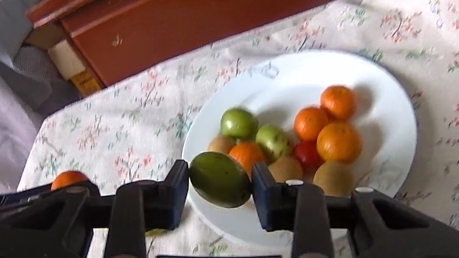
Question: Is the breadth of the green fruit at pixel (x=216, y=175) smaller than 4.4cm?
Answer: Yes

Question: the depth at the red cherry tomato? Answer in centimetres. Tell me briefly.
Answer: Roughly 23.7cm from the viewpoint.

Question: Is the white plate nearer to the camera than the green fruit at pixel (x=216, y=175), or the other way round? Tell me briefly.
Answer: The green fruit is the nearer one.

